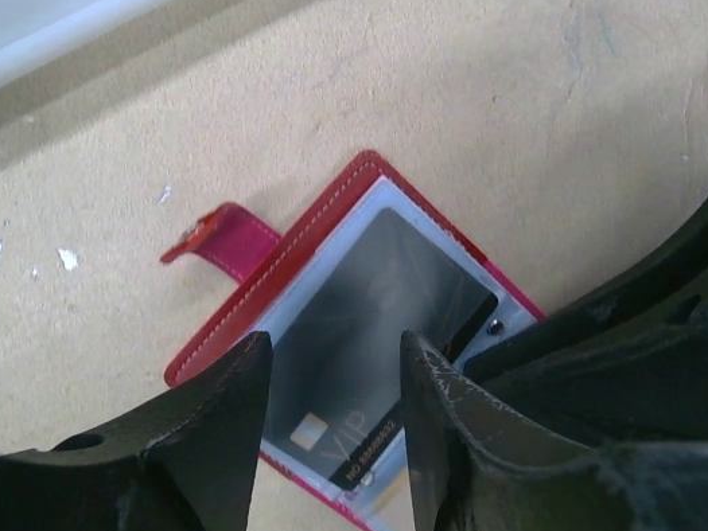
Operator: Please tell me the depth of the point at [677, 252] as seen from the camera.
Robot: The depth is 14.0 cm.
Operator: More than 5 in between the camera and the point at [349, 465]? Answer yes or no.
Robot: yes
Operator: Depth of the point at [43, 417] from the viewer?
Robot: Roughly 17.3 cm from the viewpoint.
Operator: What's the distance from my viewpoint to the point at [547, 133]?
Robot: The camera is 18.6 cm from the point at [547, 133].
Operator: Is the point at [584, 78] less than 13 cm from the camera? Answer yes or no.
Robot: no
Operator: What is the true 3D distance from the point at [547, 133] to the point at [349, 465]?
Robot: Roughly 13.6 cm in a straight line.
